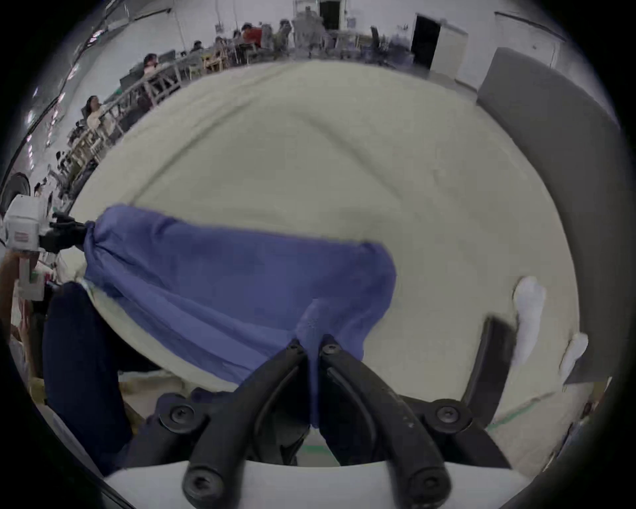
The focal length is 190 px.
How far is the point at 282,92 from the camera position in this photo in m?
0.434

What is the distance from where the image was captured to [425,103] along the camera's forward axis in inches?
17.28

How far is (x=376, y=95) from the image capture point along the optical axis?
429 mm
